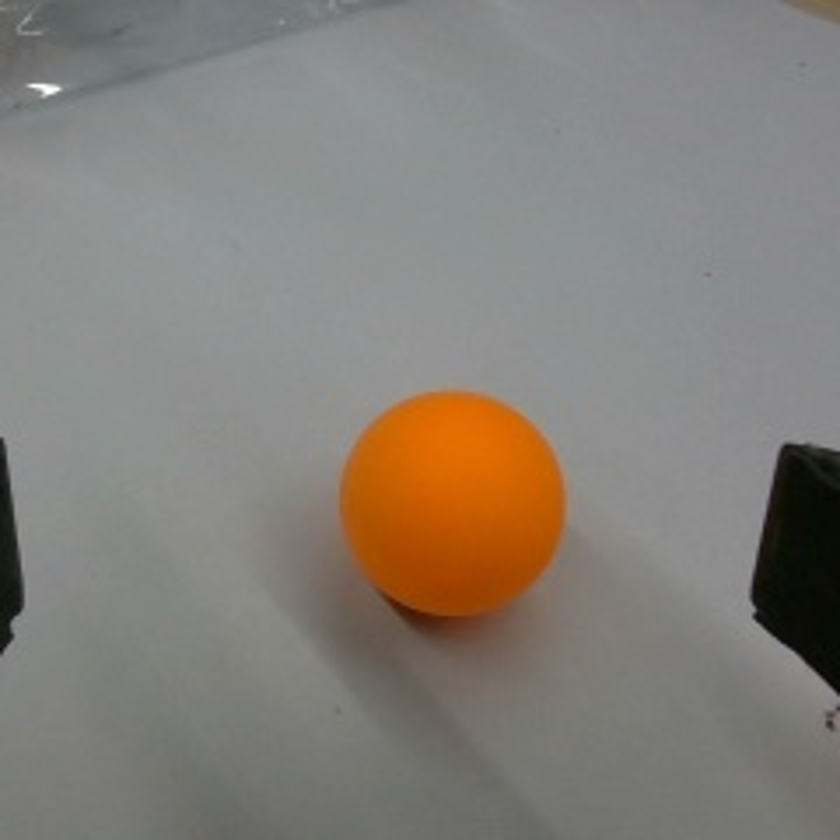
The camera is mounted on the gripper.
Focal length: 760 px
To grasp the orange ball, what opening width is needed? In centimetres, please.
3.7 centimetres
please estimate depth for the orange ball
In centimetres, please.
12.1 centimetres
